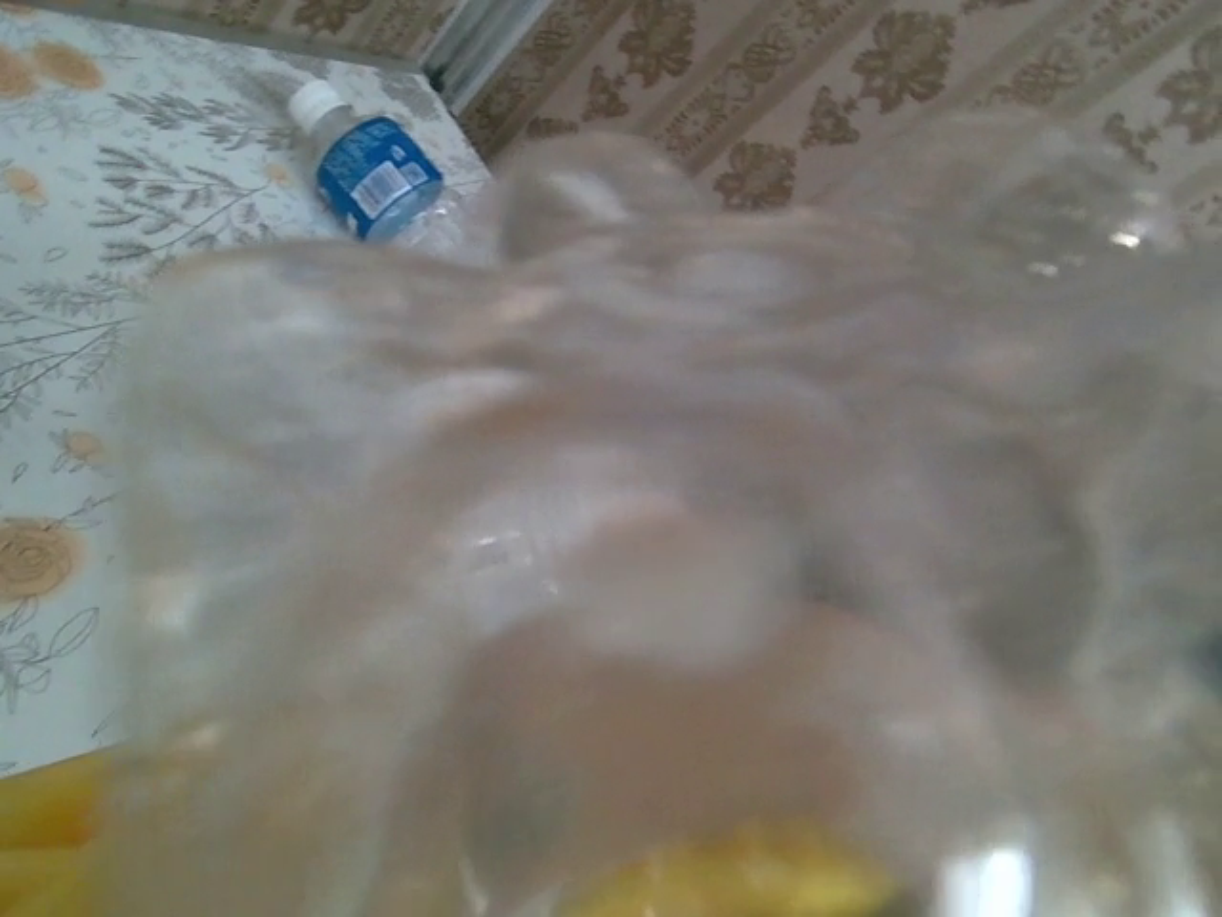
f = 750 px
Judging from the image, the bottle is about 9.8 cm long.
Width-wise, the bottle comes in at 5.8 cm.
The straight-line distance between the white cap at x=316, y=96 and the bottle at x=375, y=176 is 6.6 cm.
